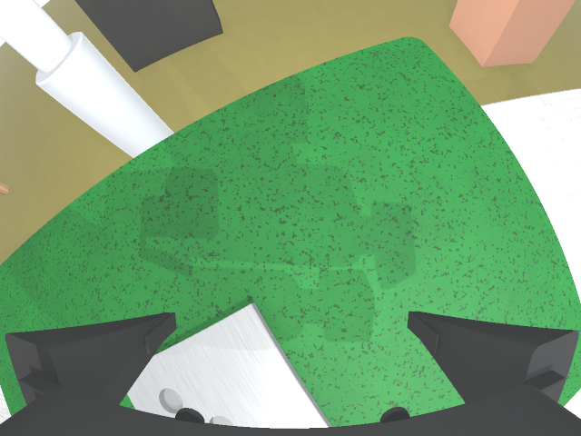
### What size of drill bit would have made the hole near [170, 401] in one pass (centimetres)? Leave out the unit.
2

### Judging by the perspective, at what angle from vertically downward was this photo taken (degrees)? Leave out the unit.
15

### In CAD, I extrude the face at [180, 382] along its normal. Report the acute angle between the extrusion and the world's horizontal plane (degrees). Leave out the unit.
90

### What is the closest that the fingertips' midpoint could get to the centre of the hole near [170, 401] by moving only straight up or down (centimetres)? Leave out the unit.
10

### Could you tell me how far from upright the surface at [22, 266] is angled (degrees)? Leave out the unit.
90

